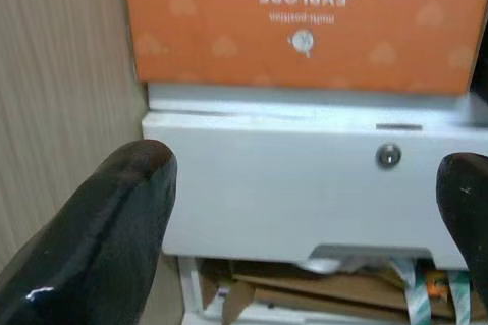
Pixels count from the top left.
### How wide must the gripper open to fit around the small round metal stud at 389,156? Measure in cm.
~2.2 cm

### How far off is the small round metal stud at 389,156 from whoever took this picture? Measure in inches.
~13.9 in

